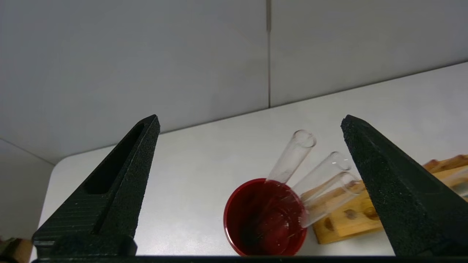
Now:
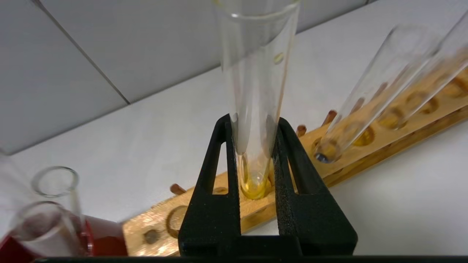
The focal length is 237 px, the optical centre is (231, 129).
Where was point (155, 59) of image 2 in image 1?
[300, 77]
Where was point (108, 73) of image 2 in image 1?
[263, 82]
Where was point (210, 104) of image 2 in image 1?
[332, 120]
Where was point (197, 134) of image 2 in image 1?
[322, 143]
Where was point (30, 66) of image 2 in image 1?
[220, 71]
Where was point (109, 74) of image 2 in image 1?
[263, 83]
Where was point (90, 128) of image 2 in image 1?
[227, 122]
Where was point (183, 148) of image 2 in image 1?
[311, 152]
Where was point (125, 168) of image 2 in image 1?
[261, 160]
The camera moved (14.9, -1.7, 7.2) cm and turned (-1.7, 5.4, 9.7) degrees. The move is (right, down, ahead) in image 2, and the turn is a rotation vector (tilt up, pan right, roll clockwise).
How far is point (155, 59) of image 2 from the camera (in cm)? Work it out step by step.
Same point in image 1: (300, 77)
Lens distortion: small
Corrected for the turn = (300, 77) rotated by (1.7, -5.4, -9.7) degrees = (267, 62)
Disparity in x = 267 - 155 = 112 px
Pixels from centre = 267 - 231 = 36 px
Depth = (focal length · move right - pixels from centre · move ahead) / disparity = (237 · 14.9 - 36 · 7.2) / 112 = (3531.3 - 259.2) / 112 = 3272.1 / 112 = 29.2 cm
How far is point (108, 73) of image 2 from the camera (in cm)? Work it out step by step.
Same point in image 1: (263, 82)
Lens distortion: small
Corrected for the turn = (263, 82) rotated by (1.7, -5.4, -9.7) degrees = (232, 72)
Disparity in x = 232 - 108 = 124 px
Pixels from centre = 232 - 231 = 1 px
Depth = (focal length · move right - pixels from centre · move ahead) / disparity = (237 · 14.9 - 1 · 7.2) / 124 = (3531.3 - 7.2) / 124 = 3524.1 / 124 = 28.4 cm
